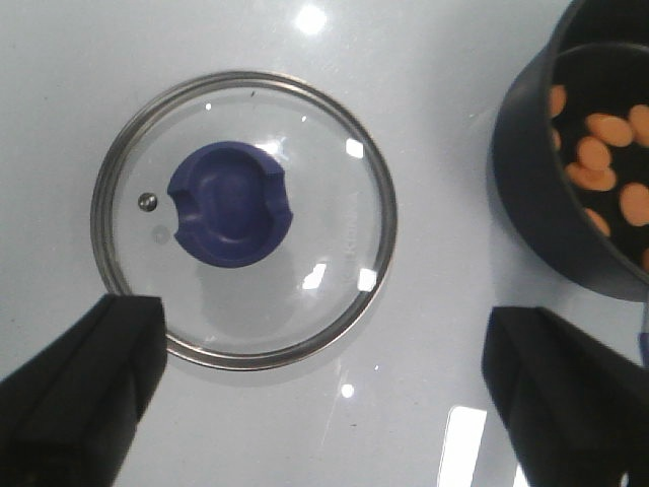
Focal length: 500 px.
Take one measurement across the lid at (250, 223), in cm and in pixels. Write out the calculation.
True size ≈ 17.1 cm
Edge pixels: (139, 113), (352, 323)
Apparent size = √((352 − 139)² + (323 − 113)²) = 299 px
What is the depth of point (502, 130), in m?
0.281
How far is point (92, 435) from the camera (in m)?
0.071
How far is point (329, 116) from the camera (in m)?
0.298
